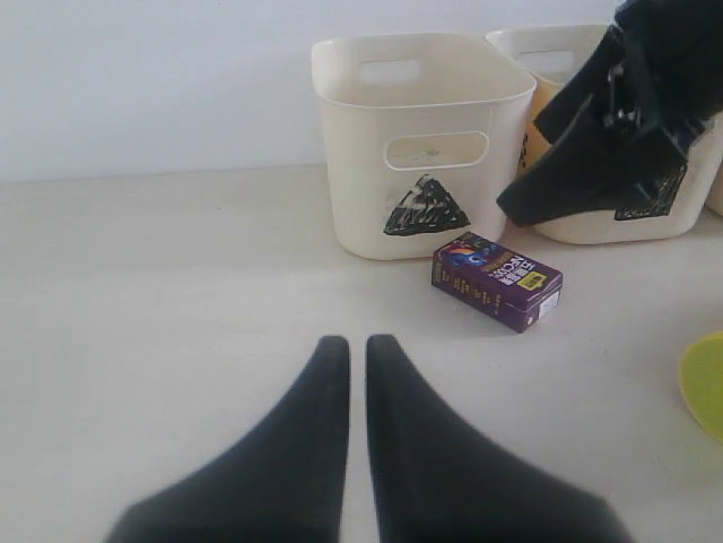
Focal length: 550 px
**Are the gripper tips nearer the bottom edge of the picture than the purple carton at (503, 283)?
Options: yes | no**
yes

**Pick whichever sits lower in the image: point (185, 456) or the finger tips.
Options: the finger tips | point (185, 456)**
point (185, 456)

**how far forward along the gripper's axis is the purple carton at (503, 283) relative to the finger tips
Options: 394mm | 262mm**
262mm

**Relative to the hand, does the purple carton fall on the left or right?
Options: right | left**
right

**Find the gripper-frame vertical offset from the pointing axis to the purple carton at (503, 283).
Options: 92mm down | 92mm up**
92mm down

